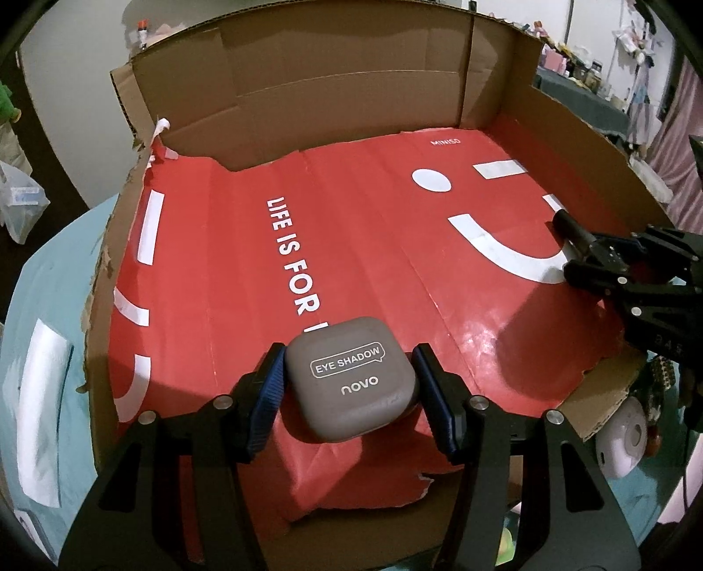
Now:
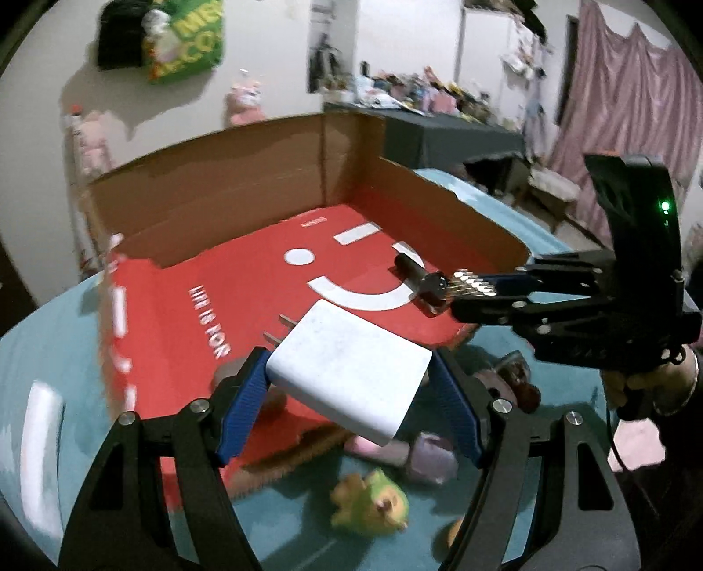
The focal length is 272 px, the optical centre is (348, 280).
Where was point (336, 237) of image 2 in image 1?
[477, 168]
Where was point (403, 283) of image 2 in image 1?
[562, 249]
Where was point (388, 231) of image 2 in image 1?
[535, 176]
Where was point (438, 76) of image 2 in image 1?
[548, 33]
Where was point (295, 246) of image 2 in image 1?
[425, 166]
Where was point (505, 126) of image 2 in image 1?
[613, 103]
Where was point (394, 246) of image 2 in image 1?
[545, 198]
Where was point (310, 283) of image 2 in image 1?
[451, 221]
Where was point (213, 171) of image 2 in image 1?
[319, 48]
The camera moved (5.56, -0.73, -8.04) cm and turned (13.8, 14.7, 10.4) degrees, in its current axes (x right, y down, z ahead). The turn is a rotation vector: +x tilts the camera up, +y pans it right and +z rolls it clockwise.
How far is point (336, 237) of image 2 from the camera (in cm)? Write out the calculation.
Match in image 1: (477, 168)
Lens distortion: too large to triangulate
Depth: about 32.9 cm
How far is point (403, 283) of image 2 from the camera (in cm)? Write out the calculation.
Match in image 1: (562, 249)
Lens distortion: too large to triangulate
Depth: about 27.4 cm
